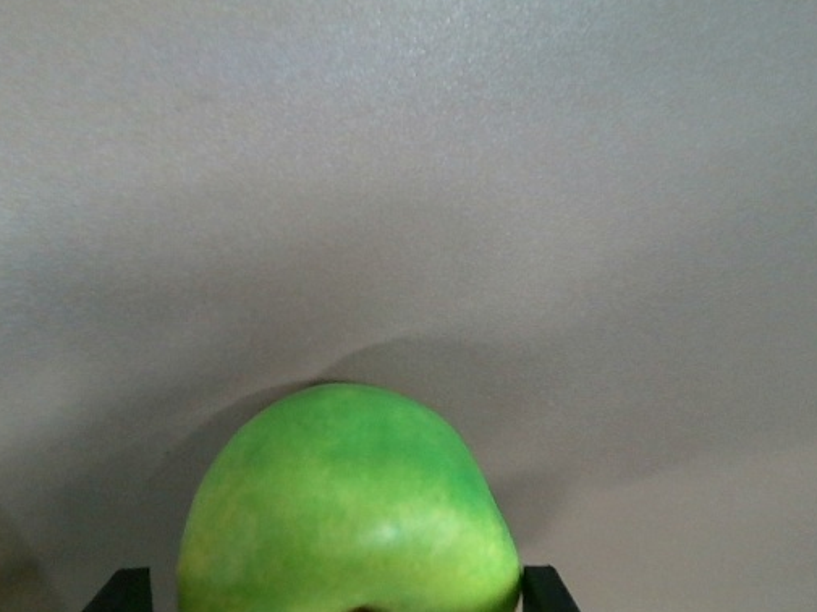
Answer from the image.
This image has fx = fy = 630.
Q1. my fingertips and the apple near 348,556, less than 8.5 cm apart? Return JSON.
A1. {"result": true}

